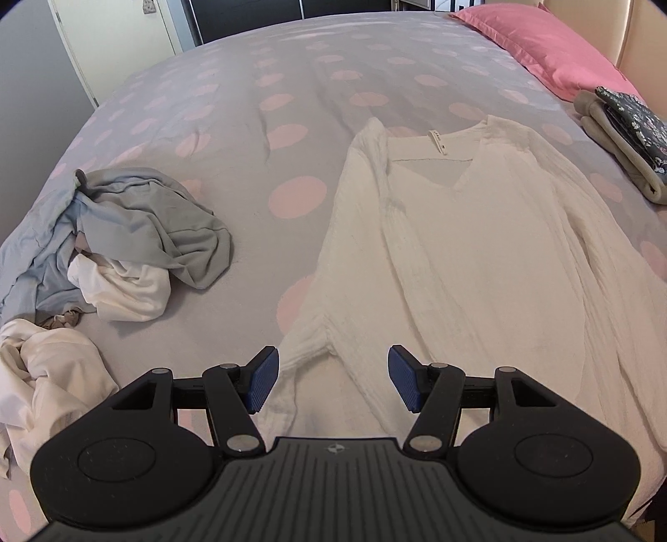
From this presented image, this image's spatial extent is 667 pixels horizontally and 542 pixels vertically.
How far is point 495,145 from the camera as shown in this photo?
0.401 metres

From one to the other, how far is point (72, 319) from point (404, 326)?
0.386 meters

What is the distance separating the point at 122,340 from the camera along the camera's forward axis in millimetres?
277

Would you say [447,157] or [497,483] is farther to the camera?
[447,157]

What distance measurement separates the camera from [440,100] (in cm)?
48.4

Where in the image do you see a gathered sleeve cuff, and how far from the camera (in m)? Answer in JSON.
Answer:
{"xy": [300, 355], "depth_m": 0.249}

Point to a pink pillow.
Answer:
(542,46)

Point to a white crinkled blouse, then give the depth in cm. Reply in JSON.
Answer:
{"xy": [459, 259], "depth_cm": 29.4}

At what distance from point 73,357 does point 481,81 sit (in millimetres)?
851

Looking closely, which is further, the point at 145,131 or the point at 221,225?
the point at 145,131

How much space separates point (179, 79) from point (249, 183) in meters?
0.717

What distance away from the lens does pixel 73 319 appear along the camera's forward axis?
11.19 inches

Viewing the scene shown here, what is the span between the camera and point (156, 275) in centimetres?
26.1

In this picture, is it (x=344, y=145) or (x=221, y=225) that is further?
(x=344, y=145)

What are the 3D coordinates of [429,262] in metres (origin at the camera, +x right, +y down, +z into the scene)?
(0.090, -0.016, 0.288)

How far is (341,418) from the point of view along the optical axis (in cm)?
22.3

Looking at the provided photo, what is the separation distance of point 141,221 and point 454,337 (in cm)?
31.9

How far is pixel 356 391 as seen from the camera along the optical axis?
9.15 inches

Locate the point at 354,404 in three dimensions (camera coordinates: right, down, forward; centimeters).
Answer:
(1.5, 9.6, 22.7)

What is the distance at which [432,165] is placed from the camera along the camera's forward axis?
1.235ft
